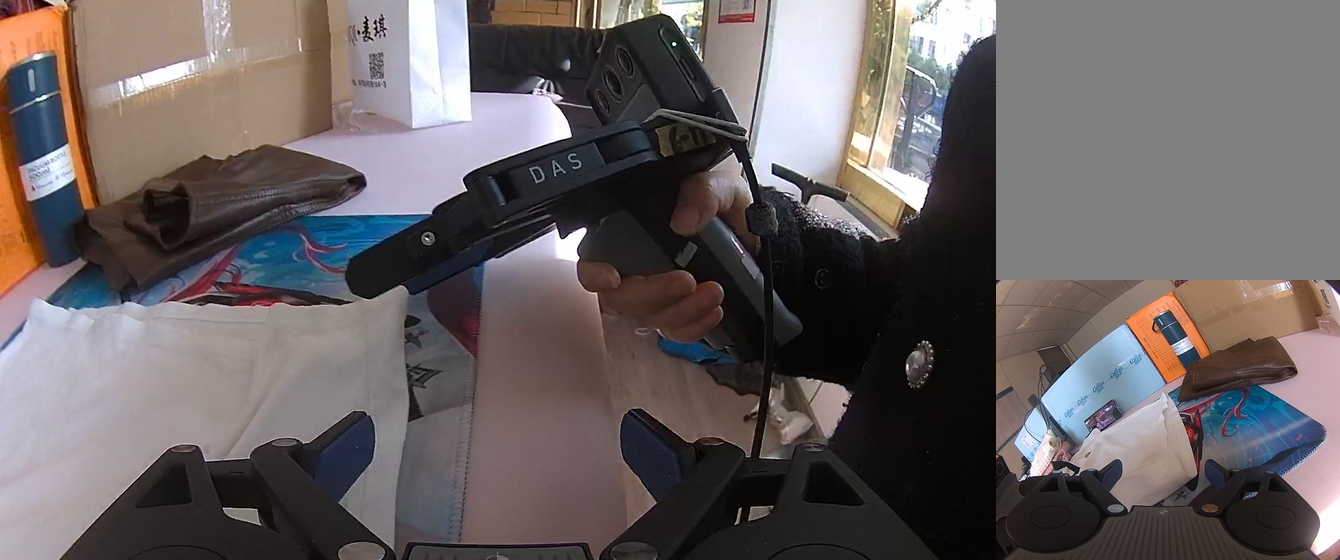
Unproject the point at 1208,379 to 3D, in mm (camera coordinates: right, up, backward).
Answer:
(83, 79, -274)

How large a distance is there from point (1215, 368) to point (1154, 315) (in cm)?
36.6

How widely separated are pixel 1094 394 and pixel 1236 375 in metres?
0.515

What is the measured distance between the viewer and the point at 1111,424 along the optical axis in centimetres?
60.3

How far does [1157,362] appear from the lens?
0.559m

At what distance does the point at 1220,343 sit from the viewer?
0.451 metres

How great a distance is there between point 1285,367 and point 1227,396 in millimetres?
121

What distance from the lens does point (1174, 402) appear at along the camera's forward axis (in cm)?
39.3

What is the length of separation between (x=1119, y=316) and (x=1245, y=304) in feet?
13.651

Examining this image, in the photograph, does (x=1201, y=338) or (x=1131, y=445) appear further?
(x=1201, y=338)

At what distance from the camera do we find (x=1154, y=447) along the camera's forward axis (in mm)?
262

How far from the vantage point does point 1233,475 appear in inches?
3.46

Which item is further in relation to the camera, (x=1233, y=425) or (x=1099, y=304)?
(x=1099, y=304)

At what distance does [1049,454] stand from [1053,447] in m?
0.036

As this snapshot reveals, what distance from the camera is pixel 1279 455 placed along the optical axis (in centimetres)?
12.1

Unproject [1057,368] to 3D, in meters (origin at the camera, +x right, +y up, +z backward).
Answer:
(-2.609, 1.360, -3.203)

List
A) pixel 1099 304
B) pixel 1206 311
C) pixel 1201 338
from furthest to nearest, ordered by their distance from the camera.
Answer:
1. pixel 1099 304
2. pixel 1201 338
3. pixel 1206 311

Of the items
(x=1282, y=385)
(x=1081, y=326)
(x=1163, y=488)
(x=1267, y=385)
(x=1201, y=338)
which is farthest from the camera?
(x=1081, y=326)

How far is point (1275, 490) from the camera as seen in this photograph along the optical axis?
0.068 metres

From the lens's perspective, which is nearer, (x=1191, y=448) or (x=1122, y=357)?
(x=1191, y=448)

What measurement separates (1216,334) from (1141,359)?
11.00 inches

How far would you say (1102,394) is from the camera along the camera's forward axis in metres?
0.583

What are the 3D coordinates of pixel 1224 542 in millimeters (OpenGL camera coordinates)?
(19, -36, -36)
